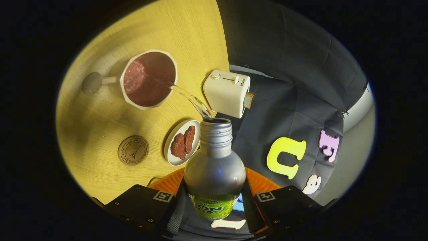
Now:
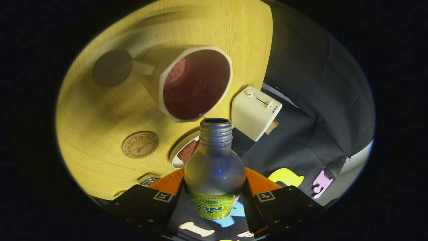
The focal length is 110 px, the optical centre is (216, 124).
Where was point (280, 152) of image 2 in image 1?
[271, 123]
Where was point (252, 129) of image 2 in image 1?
[230, 106]
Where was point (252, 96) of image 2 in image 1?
[219, 77]
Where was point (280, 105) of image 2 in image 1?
[247, 77]
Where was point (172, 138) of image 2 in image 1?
[159, 137]
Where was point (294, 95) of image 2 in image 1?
[264, 68]
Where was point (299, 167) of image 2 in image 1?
[296, 132]
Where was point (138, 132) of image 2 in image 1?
[127, 138]
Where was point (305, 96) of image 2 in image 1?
[276, 65]
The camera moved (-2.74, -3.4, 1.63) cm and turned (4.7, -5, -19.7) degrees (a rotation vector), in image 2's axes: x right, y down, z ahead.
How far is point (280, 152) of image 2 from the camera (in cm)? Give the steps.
Same point in image 1: (271, 123)
Lens distortion: too large to triangulate
Depth by eye ≈ 65.3 cm
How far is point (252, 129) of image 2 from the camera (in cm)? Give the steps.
Same point in image 1: (230, 106)
Lens distortion: small
With the camera's turn undone = (230, 106) rotated by (-4.7, 5, 19.7) degrees = (243, 122)
Disparity in x = 243 − 252 = -9 px, too small to triangulate
Depth by eye ≈ 41.7 cm
